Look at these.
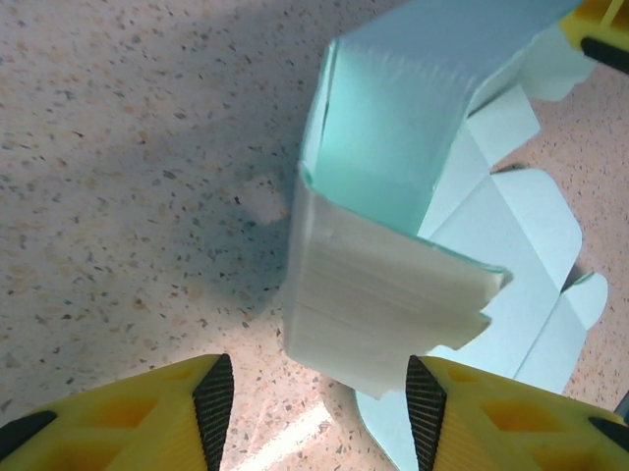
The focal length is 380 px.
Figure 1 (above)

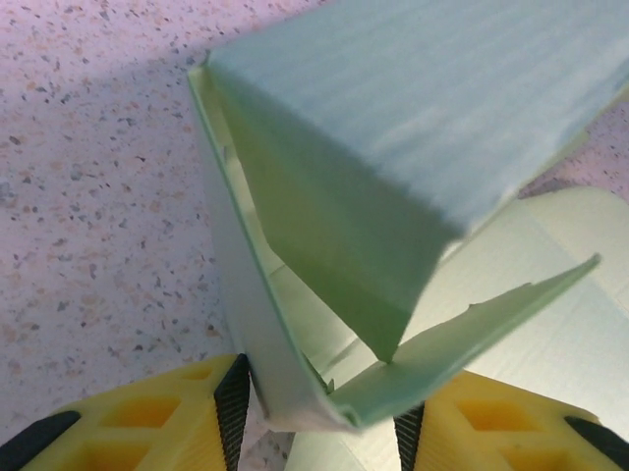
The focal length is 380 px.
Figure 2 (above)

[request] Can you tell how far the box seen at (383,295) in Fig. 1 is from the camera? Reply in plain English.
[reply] Roughly 8.6 cm from the viewpoint.
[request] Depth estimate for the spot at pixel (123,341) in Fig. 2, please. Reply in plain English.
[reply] Looks like 12.1 cm.
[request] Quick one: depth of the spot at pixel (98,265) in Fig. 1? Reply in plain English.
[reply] The spot at pixel (98,265) in Fig. 1 sits about 13.8 cm away.
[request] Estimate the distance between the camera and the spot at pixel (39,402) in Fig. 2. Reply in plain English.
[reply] I'd say 11.0 cm.
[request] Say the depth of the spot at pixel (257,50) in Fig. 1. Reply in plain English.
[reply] 18.2 cm from the camera.
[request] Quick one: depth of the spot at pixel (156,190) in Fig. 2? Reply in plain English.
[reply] I'd estimate 13.7 cm.
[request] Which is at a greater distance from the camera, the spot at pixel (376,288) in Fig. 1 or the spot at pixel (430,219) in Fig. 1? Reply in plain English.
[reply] The spot at pixel (430,219) in Fig. 1 is the more distant one.
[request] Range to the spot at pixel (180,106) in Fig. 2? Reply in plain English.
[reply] I'd estimate 14.8 cm.
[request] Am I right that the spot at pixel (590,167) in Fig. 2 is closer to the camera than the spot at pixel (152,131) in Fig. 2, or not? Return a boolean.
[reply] False
